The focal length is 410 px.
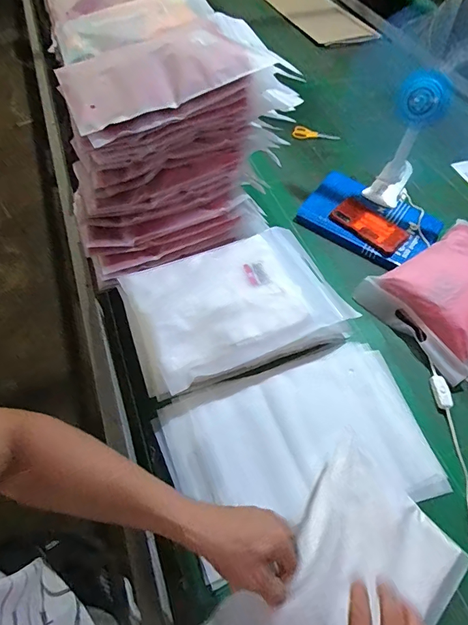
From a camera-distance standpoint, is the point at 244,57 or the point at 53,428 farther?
the point at 244,57

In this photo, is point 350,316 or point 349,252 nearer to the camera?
point 350,316

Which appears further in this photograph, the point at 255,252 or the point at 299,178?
the point at 299,178

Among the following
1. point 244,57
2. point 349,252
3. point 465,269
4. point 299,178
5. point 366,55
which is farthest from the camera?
point 366,55

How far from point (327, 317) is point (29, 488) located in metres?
0.496

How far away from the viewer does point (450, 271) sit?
74.7 centimetres

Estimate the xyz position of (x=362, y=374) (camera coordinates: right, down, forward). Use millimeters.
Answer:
(225, 109, 709)

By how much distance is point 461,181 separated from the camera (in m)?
1.047

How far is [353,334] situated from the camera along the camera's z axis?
0.754 meters

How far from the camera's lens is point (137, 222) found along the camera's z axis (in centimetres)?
72.3

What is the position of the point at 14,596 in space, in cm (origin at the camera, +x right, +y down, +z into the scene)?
(-17.5, 22.6, 32.3)

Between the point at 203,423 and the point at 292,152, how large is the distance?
2.418 ft

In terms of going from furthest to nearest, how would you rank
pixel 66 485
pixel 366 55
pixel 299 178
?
1. pixel 366 55
2. pixel 299 178
3. pixel 66 485

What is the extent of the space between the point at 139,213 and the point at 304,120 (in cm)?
71.9

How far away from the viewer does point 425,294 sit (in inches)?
28.59

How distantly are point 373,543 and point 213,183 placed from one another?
1.987 ft

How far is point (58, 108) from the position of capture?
1.070 m

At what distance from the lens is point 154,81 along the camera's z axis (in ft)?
2.104

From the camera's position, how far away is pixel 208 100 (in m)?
0.624

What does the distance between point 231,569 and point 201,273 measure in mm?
457

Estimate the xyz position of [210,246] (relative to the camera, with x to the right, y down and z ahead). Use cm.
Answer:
(-4.5, -12.9, 79.2)

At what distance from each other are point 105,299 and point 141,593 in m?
0.476

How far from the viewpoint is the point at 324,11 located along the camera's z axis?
1.925 metres
